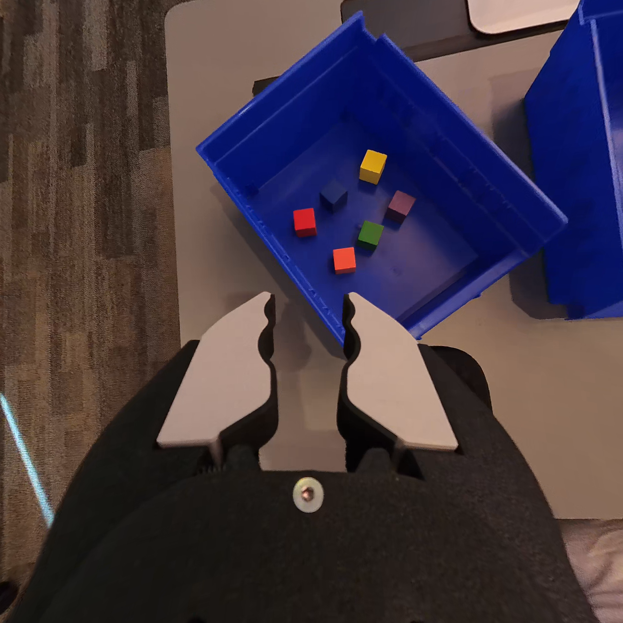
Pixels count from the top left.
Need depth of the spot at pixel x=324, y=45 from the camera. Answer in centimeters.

Estimated at 26.0 cm.

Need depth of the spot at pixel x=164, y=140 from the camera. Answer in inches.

Close to 48.8 in.

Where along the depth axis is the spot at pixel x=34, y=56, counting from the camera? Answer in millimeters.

Roughly 1407 mm.

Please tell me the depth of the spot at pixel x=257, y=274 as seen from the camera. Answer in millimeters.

The spot at pixel x=257, y=274 sits about 357 mm away.

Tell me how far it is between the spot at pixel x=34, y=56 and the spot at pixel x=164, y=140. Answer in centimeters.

The distance is about 98.2 cm.

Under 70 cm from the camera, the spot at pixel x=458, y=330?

yes

